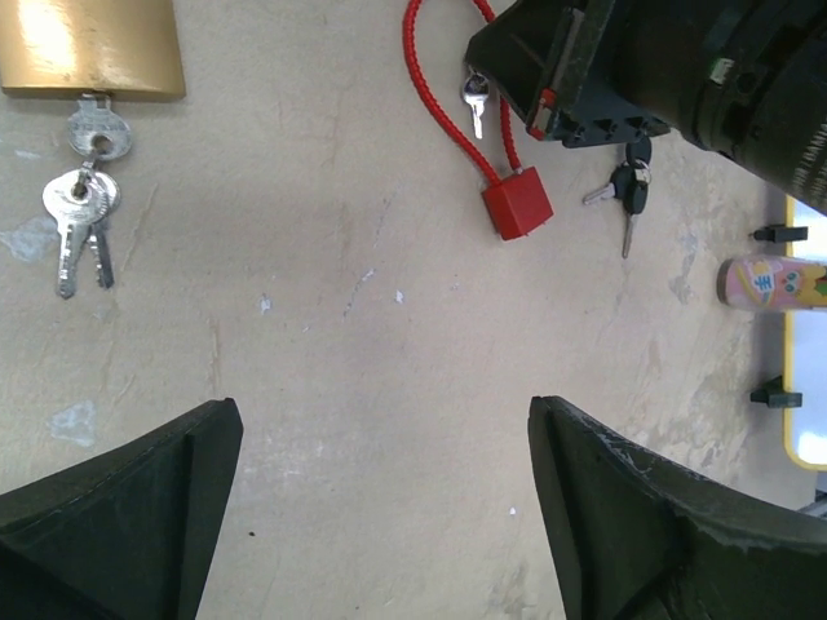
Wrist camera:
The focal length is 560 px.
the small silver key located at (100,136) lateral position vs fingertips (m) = 0.10 to the left
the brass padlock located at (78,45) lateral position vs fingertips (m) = 0.10 to the left
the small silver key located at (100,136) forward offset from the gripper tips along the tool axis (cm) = 10
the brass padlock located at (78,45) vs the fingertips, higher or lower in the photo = higher
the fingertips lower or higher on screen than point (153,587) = higher
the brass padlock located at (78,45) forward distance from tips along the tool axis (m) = 0.11
